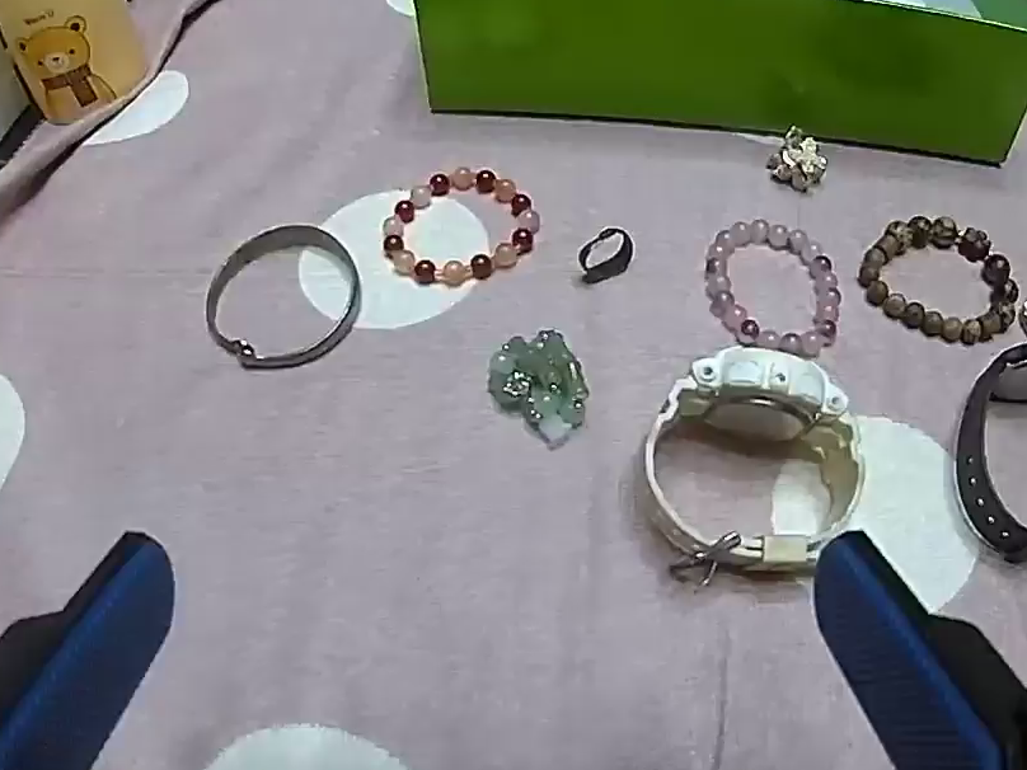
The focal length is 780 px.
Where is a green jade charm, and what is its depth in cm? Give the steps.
Pixel: (538, 386)
Opposite edges: (505, 343), (581, 426)
Apparent size = √((581 − 505)² + (426 − 343)²) = 113 px
True size ≈ 3.6 cm
Depth = focal length × true size / apparent size = 780 × 3.6 / 113 = 24.8 cm
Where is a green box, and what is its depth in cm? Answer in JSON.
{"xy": [725, 69], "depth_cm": 30.0}
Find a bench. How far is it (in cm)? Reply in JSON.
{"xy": [491, 729], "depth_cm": 18.4}
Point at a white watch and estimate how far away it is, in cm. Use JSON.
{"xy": [750, 456], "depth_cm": 22.9}
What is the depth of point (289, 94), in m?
0.363
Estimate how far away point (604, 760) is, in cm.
17.6
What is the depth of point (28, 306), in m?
0.287
